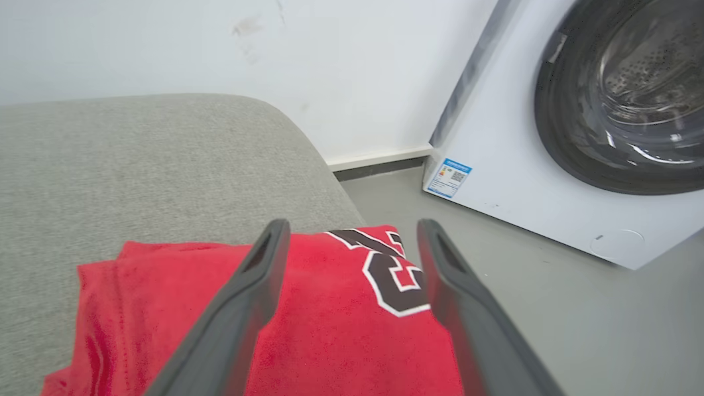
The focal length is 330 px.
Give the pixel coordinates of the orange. no orange in view
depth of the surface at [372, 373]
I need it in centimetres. 17.0 centimeters
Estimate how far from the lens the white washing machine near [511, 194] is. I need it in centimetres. 93.5 centimeters
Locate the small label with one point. [449, 177]
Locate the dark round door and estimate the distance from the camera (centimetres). [650, 75], 60.7 centimeters
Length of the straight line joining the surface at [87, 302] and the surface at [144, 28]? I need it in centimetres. 40.4 centimeters
